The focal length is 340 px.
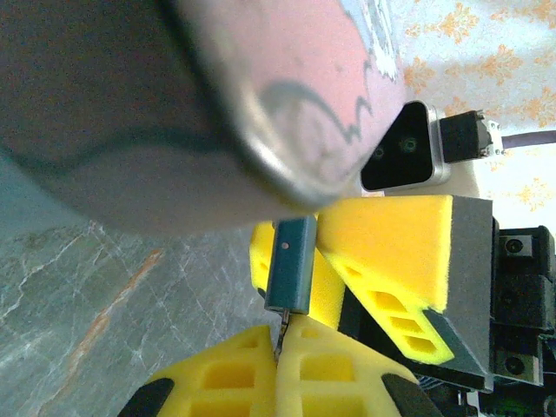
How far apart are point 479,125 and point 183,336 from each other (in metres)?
0.178

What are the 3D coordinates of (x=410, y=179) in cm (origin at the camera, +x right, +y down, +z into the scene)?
(7.0, -1.5, 17.5)

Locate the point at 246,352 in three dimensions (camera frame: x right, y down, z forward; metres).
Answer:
(-0.006, 0.031, 0.074)

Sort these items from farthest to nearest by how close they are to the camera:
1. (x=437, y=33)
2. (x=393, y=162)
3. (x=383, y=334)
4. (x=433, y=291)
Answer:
(x=437, y=33) → (x=393, y=162) → (x=383, y=334) → (x=433, y=291)

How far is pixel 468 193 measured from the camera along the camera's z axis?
0.170 m

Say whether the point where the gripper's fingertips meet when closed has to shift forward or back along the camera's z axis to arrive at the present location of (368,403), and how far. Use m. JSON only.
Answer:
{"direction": "back", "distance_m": 0.037}

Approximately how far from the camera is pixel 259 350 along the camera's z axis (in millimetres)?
74

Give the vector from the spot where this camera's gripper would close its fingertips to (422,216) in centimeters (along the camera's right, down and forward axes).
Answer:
(4.1, -3.3, 0.3)

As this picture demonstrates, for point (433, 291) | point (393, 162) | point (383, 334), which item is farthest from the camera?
point (393, 162)

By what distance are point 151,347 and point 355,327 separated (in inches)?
3.55

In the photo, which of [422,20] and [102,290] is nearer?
[102,290]

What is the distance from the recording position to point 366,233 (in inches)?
3.82

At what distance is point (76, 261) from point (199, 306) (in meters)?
0.075

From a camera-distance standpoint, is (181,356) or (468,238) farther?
(181,356)

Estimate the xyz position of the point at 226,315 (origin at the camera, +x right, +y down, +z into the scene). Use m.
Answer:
(-0.027, 0.061, 0.197)

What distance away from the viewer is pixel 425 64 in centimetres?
57.9

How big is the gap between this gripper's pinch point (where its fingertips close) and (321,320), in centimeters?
5.1

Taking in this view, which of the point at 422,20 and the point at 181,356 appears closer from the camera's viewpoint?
the point at 181,356

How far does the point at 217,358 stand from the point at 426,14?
25.86 inches

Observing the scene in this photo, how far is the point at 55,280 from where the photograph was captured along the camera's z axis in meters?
0.103

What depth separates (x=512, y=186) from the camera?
22.79 inches

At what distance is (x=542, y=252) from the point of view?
131 mm

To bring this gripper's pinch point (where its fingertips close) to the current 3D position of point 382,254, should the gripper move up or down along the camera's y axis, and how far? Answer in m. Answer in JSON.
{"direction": "up", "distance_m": 0.022}

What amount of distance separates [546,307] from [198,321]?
146mm

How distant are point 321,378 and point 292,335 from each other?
0.012 metres

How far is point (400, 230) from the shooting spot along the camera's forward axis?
0.096m

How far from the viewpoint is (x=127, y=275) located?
0.425 feet
